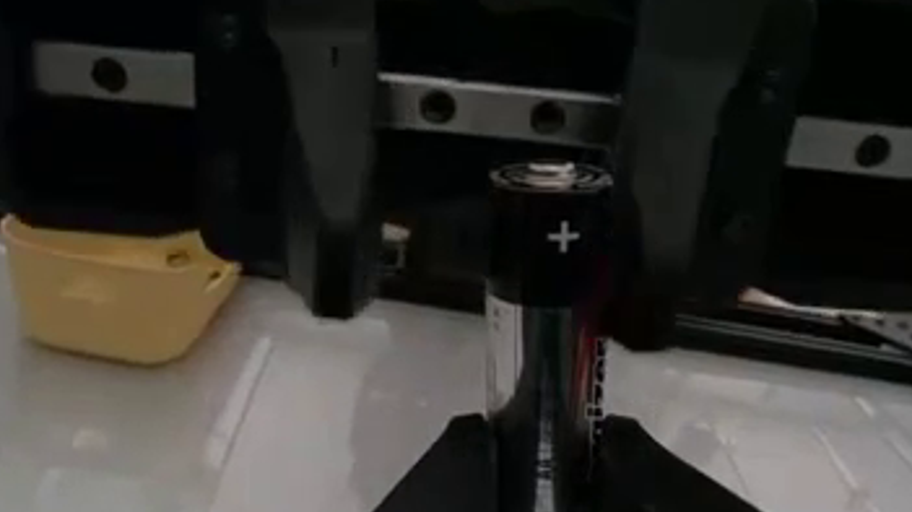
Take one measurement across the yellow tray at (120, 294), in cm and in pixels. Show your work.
Physical size ~ 10.2 cm
Edge pixels: (14, 284), (221, 302)
Apparent size = sqrt((221 - 14)**2 + (302 - 284)**2) = 208 px
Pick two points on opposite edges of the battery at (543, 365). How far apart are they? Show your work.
Physical size ~ 1.3 cm
Edge pixels: (488, 363), (600, 368)
Apparent size = sqrt((600 - 488)**2 + (368 - 363)**2) = 112 px
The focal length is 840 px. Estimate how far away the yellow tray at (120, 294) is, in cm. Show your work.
Distance from the camera = focal length * physical size / apparent size = 840 * 10.2 / 208 = 41.2 cm
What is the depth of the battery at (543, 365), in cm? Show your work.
Distance from the camera = focal length * physical size / apparent size = 840 * 1.3 / 112 = 9.8 cm
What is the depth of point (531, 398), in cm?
9.5
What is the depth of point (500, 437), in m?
0.098
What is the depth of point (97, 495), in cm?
34.4
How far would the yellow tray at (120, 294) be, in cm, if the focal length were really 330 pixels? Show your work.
Distance from the camera = focal length * physical size / apparent size = 330 * 10.2 / 208 = 16.2 cm
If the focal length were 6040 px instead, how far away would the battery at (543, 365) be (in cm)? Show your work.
Distance from the camera = focal length * physical size / apparent size = 6040 * 1.3 / 112 = 70.1 cm
